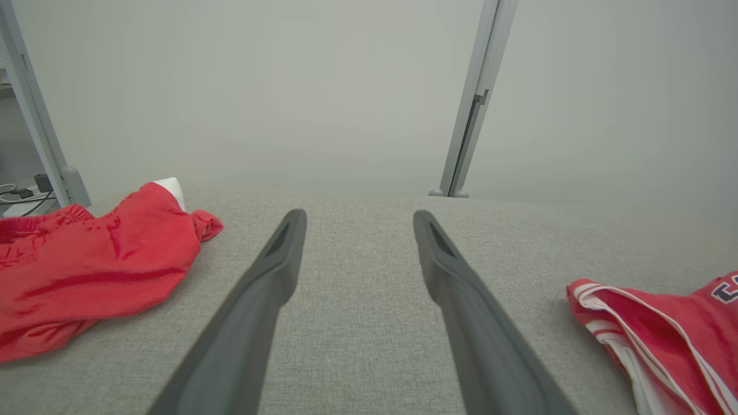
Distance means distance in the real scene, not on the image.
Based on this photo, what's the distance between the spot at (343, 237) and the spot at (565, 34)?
0.665 m.
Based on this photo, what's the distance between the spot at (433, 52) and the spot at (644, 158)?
0.664 m.
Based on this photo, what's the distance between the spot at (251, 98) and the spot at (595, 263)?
0.686 m.
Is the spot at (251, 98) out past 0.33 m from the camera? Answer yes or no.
Yes.
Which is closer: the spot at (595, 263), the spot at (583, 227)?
The spot at (595, 263).
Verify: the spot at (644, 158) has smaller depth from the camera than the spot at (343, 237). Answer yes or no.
No.
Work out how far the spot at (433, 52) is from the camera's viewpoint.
0.604 m.
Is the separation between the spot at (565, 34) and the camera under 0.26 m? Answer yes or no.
No.
